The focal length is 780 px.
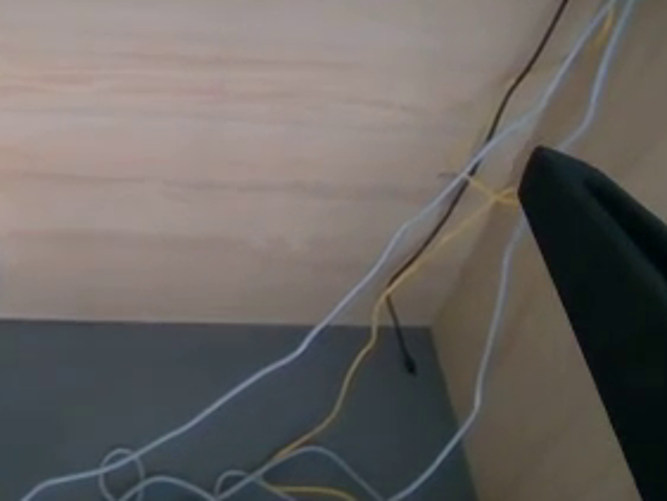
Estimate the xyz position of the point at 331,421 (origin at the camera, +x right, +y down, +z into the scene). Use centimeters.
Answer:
(-0.8, 25.0, 116.7)

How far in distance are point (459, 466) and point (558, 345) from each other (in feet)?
0.961

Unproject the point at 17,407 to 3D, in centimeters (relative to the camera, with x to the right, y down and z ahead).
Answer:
(-44.2, 22.6, 105.1)

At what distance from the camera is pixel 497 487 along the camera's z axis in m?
1.119

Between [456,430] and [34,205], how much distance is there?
0.689 metres

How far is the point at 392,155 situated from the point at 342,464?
44.2 centimetres

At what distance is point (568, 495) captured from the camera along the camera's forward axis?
38.50 inches

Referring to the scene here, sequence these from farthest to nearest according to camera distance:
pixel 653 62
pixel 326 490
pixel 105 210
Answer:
pixel 326 490 → pixel 105 210 → pixel 653 62

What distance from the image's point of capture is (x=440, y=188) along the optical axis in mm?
1075

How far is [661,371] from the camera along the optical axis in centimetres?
11.0

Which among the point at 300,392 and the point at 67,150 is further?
the point at 300,392

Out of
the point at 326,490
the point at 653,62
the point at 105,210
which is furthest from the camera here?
the point at 326,490

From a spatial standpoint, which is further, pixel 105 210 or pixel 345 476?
pixel 345 476

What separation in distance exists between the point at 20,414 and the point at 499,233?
70.1cm

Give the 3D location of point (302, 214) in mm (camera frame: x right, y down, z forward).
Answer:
(-43, -45, 1067)

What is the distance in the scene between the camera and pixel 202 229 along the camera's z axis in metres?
1.052

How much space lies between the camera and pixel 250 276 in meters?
1.148

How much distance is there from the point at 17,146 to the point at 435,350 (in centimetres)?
72.0

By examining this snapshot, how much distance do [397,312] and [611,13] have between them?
1.834ft

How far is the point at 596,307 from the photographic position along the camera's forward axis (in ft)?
0.408

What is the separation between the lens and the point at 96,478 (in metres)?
1.030

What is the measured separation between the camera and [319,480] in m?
1.115

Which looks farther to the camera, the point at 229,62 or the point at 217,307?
the point at 217,307
